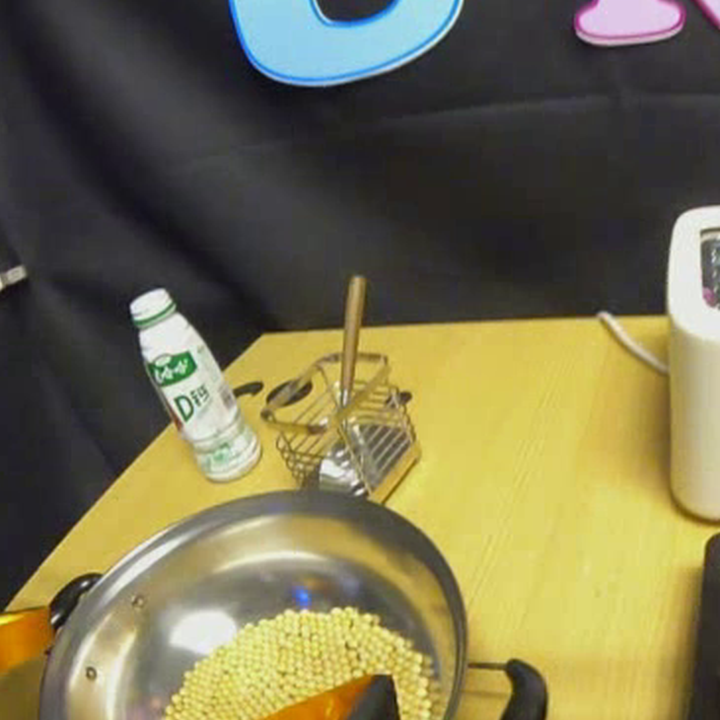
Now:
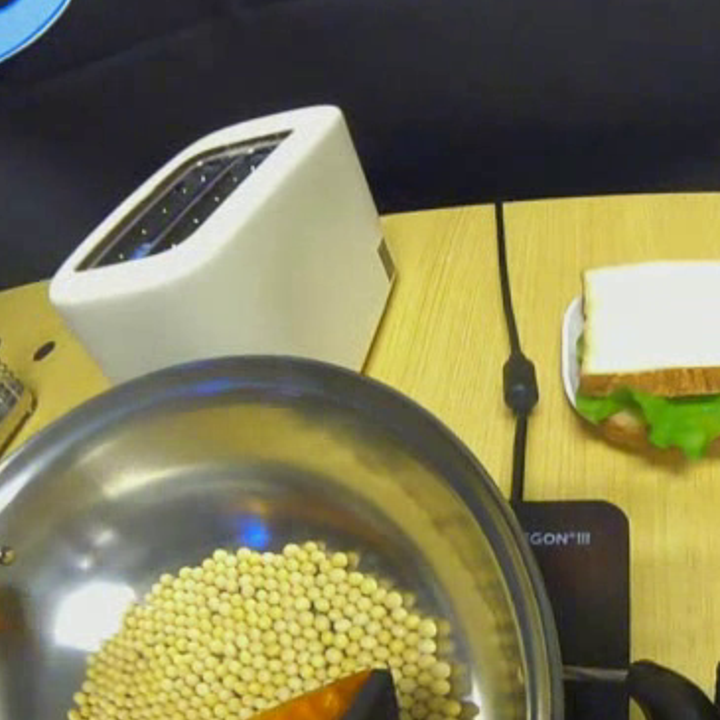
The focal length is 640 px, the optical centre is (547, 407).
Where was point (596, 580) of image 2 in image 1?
out of view
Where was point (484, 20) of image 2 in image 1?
out of view
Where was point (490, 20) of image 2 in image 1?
out of view
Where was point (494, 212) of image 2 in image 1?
out of view
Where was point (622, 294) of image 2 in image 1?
out of view
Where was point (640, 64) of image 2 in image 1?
out of view
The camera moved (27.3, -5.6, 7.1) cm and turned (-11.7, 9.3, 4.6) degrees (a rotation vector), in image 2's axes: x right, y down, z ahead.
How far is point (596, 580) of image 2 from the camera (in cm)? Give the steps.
Same point in image 1: out of view, so can't triangulate
Depth ≈ 23.5 cm
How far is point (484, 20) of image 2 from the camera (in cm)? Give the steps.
Same point in image 1: out of view, so can't triangulate
Depth ≈ 52.0 cm
